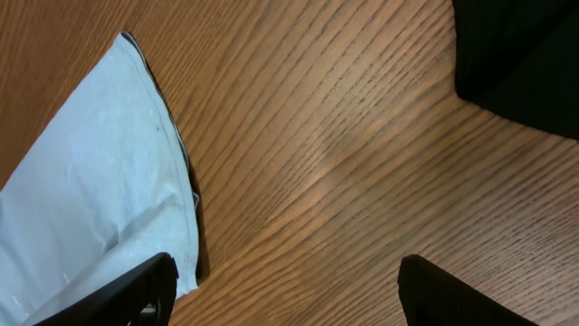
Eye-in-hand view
Is the black garment at (517, 34) to the gripper's left or to its right? Answer in JSON. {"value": "right"}
So how far away from us is the black garment at (517, 34) in this picture (meters)? Answer in JSON. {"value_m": 0.16}
how much up/down does the arm need to go, in the gripper's frame, to face the black garment at (517, 34) straight on
Give it in meters. Answer in JSON. Count down as positive. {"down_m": -0.07}
